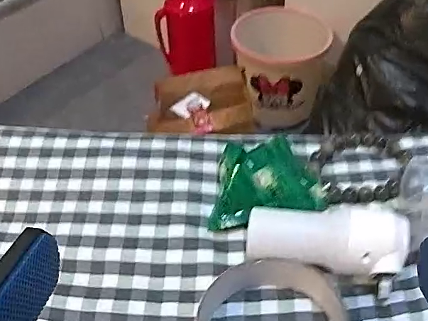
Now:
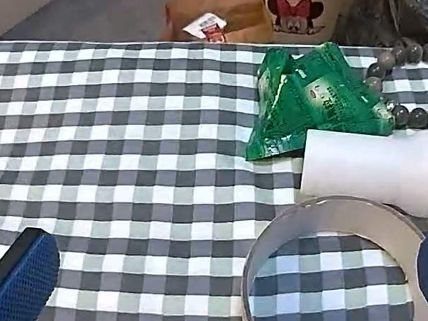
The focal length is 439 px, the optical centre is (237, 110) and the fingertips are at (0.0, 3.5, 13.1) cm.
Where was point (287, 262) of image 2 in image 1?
[235, 307]
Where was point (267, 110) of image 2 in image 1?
[224, 191]
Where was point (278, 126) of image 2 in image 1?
[232, 204]
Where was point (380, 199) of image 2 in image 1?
[307, 260]
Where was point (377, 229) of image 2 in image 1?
[306, 283]
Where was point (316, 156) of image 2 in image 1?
[258, 228]
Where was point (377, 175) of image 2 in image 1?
[303, 242]
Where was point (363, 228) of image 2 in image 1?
[295, 282]
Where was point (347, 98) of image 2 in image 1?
[287, 182]
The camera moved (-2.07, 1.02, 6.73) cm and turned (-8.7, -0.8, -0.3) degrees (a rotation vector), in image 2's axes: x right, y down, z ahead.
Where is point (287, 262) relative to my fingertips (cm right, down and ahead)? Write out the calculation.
Same point in image 1: (235, 307)
Lens distortion: significant, but it mostly cancels in the depth
Corrected for the turn = (235, 307) rotated by (8.7, 0.8, 0.3) degrees = (240, 231)
Parallax in x = 240 − 287 = -47 px
Pixels from centre = 240 − 237 = 3 px
Depth = (focal length × move right − pixels from centre × move ahead) / parallax = (439 × (-2.07) − 3 × 6.73) / (-47) = (-908.73 − 20.19) / (-47) = -928.92 / (-47) = 19.8 cm
Right of the camera ≈ 2.4 cm
Down from the camera ≈ 7.2 cm
From the fingertips = (right, down, depth) − fingertips = (2.4, 7.2, 19.8) − (0.0, 3.5, 13.1) = (2.4, 3.7, 6.7) cm
Is that point where the fingertips would close? no
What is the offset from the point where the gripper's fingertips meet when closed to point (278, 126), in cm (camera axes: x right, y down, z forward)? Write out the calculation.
Same point in image 1: (232, 204)
Lens distortion: small
Corrected for the turn = (232, 204) rotated by (8.7, 0.8, 0.3) degrees = (238, 136)
Parallax in x = 238 − 278 = -40 px
Pixels from centre = 238 − 237 = 1 px
Depth = (focal length × move right − pixels from centre × move ahead) / parallax = (439 × (-2.07) − 1 × 6.73) / (-40) = (-908.73 − 6.73) / (-40) = -915.46 / (-40) = 22.9 cm
Right of the camera = (x − centre x) × depth / focal length = (278 − 237) × 22.9 / 439 = 2.1 cm
Down from the camera = (y − centre y) × depth / focal length = (126 − 110) × 22.9 / 439 = 0.8 cm
From the fingertips = (right, down, depth) − fingertips = (2.1, 0.8, 22.9) − (0.0, 3.5, 13.1) = (2.1, -2.7, 9.8) cm
Is that point where the fingertips would close? no
